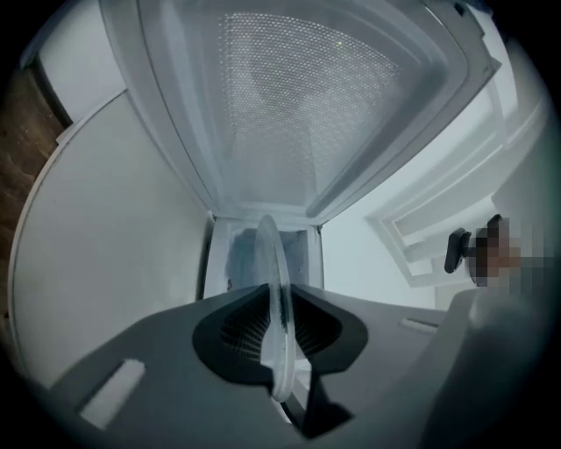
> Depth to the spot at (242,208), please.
approx. 226mm
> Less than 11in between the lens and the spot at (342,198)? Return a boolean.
true
